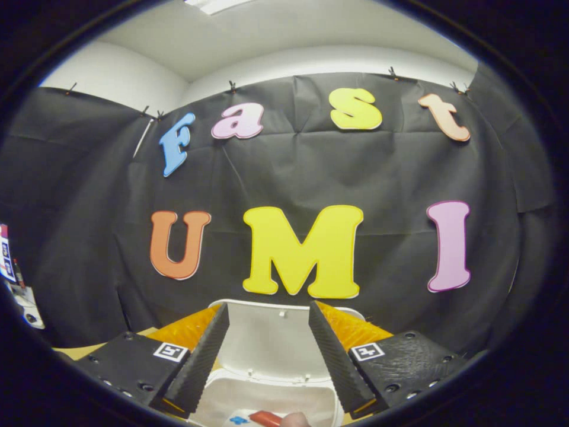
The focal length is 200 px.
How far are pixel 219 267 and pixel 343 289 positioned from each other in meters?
0.40

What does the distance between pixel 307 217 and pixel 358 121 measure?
0.42m

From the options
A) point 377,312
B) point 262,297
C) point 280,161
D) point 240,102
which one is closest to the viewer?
point 377,312

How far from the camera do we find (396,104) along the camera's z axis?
19.90 inches

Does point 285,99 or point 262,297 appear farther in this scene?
point 285,99

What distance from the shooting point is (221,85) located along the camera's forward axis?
1.20 m

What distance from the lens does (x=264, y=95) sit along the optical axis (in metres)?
0.69

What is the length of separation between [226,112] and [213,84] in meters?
1.05

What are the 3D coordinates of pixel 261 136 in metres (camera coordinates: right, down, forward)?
(-0.081, -0.320, 0.634)

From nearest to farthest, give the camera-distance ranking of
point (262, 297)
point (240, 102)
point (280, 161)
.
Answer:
point (262, 297) < point (280, 161) < point (240, 102)

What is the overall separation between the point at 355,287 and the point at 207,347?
1.573 feet

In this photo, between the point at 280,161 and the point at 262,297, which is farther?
the point at 280,161

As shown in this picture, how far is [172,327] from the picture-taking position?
8.2 cm

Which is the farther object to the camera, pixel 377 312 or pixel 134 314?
pixel 134 314

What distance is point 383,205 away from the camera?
484 millimetres

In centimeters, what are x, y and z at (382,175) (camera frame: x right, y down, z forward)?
(29.2, -13.1, 50.4)

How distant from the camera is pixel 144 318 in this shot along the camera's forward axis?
1.941ft

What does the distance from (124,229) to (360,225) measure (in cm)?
101.6

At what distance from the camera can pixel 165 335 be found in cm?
7.0

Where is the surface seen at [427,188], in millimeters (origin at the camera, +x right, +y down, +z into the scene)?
(432, -91, 446)

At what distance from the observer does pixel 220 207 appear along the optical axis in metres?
0.61

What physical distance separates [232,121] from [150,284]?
0.87 metres

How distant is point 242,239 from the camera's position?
573 millimetres
